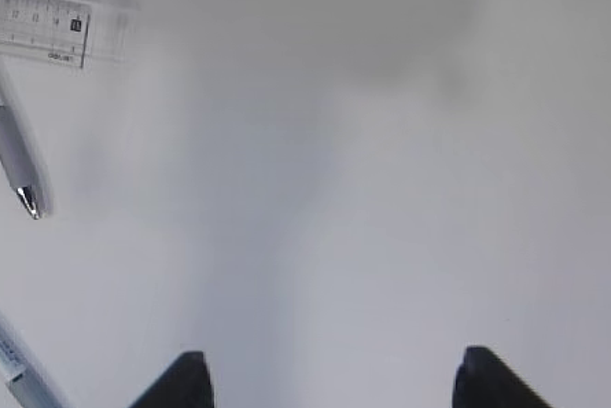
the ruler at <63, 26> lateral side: left
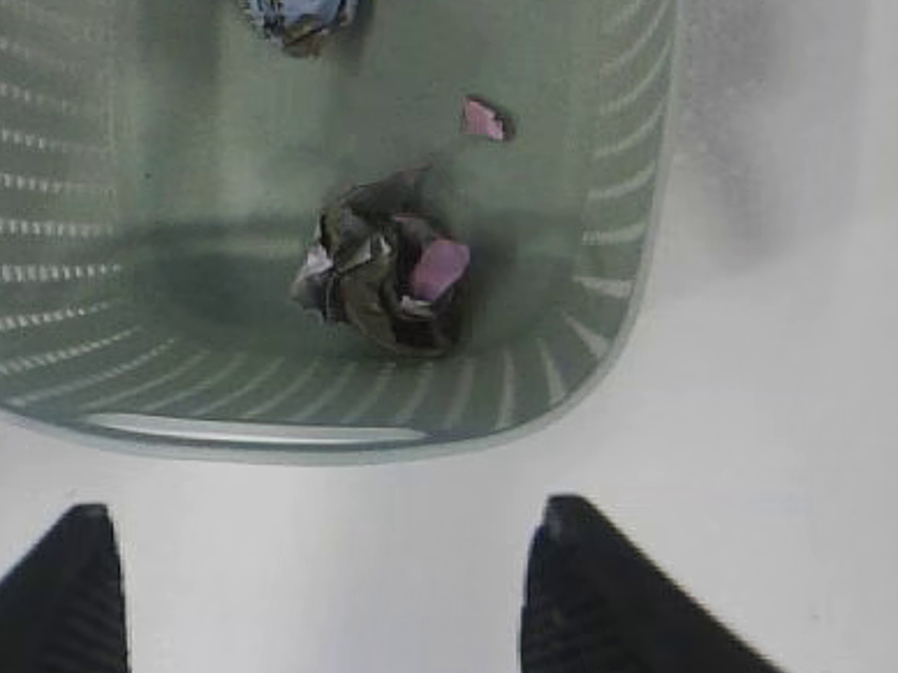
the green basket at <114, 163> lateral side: left
